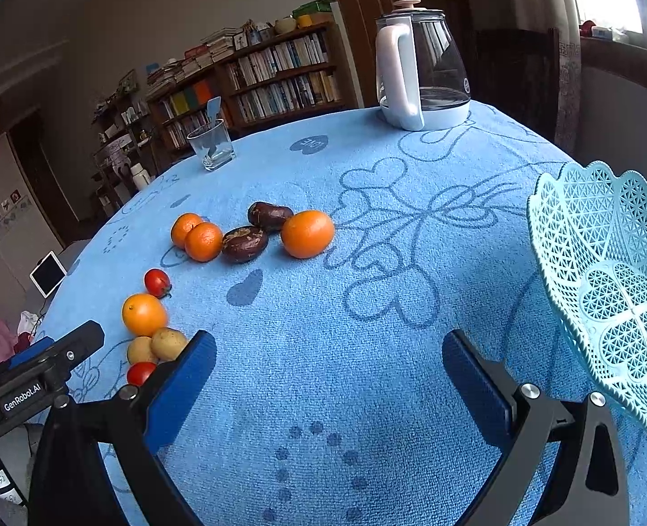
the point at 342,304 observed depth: 179 mm
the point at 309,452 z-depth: 115 mm
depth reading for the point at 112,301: 247 mm
